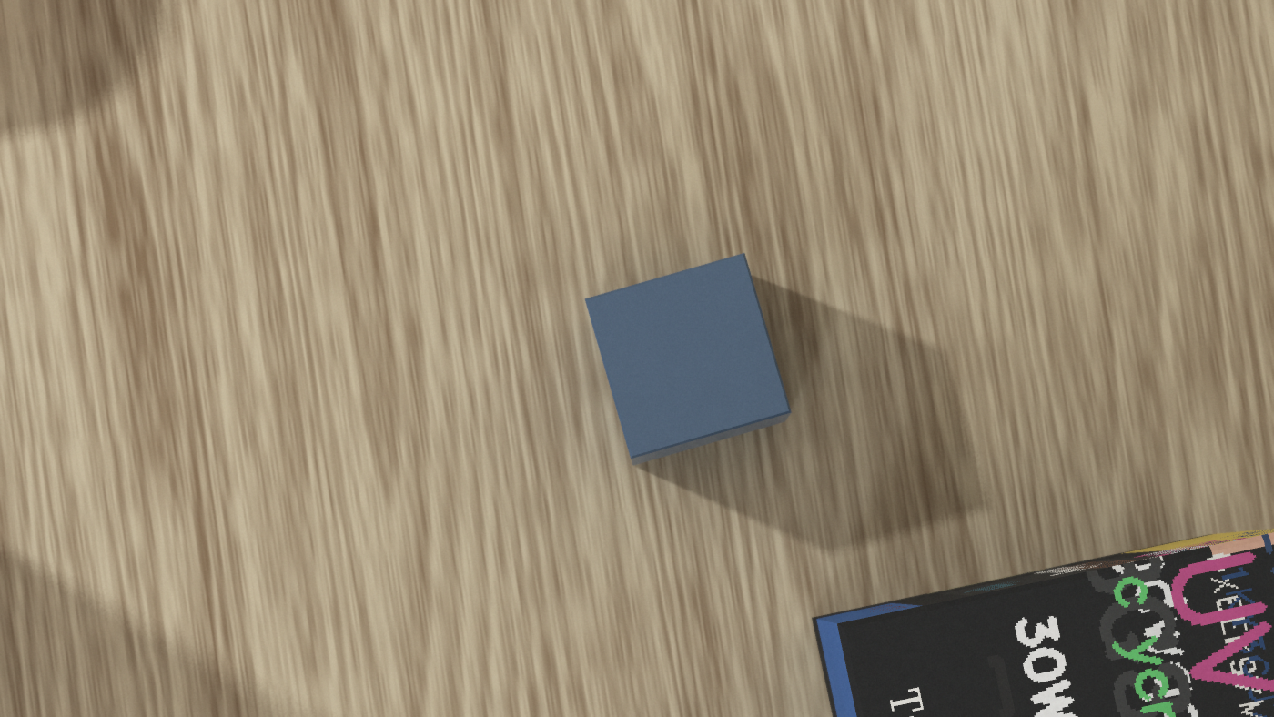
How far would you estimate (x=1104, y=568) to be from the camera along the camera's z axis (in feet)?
1.301

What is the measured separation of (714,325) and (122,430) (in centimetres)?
10.3

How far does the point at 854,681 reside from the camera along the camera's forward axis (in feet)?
1.297

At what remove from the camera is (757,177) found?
1.564ft

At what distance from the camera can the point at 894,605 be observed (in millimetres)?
434

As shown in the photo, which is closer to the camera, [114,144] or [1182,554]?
[1182,554]

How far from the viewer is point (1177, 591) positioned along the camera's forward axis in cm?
39.5

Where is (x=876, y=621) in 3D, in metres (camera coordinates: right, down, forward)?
(0.033, 0.036, 0.396)

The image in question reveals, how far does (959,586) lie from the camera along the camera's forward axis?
47.1cm

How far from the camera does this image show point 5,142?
0.479 meters

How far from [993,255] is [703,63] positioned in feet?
0.191

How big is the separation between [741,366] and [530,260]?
48 mm

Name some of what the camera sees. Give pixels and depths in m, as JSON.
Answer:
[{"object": "cube", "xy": [688, 358], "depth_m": 0.448}]

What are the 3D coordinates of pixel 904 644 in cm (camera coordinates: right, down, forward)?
(3.7, 4.0, 39.5)

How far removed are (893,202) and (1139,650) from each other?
108 mm

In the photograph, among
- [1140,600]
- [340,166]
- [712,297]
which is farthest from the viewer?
[340,166]

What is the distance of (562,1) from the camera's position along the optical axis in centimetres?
47.9

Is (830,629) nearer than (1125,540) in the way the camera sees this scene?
Yes
